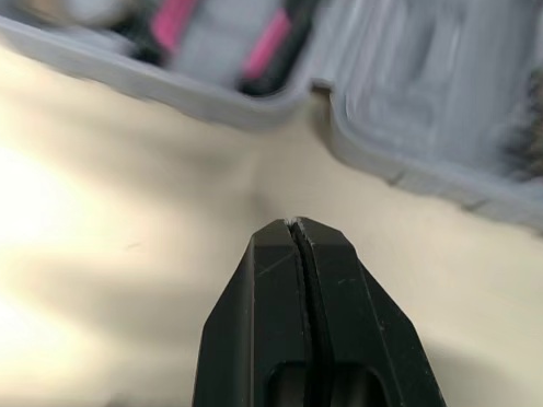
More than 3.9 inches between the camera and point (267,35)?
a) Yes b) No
a) Yes
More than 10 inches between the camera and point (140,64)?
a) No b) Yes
a) No
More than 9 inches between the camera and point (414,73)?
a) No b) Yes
a) No
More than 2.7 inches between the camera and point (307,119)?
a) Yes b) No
a) Yes
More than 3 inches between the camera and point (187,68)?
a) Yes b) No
a) Yes
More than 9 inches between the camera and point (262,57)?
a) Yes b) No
b) No
